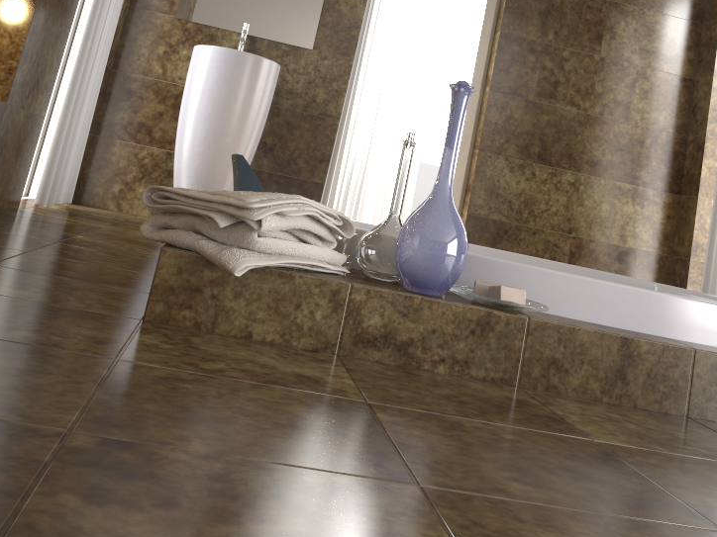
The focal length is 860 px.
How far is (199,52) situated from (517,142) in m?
1.87

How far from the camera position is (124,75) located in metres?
4.55

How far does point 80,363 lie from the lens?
1.14m

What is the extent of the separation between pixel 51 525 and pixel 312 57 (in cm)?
423

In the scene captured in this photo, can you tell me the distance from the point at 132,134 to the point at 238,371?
11.7 feet

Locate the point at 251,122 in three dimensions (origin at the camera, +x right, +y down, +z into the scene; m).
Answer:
(-0.54, -0.72, 4.29)

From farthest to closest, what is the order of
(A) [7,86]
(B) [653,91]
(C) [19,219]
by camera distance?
(B) [653,91] > (C) [19,219] > (A) [7,86]

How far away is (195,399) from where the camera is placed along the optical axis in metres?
1.08

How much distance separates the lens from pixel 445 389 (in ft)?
4.81

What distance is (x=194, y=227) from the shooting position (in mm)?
1577

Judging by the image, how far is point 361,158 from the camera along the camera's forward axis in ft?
15.5

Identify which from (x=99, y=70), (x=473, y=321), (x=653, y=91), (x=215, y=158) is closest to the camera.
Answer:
(x=473, y=321)

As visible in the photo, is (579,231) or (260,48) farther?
(579,231)

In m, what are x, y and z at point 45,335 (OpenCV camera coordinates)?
(-0.42, 0.08, 1.25)

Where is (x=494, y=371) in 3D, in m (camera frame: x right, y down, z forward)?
(0.25, 0.18, 1.63)

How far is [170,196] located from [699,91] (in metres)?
4.24

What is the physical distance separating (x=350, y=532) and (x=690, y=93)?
4.88m

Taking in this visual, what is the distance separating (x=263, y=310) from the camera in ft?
5.11

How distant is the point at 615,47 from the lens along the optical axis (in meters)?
4.93

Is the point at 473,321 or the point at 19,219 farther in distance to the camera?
the point at 19,219

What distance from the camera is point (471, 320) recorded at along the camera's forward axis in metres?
1.61

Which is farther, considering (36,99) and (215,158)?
(215,158)

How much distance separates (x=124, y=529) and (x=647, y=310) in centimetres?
135
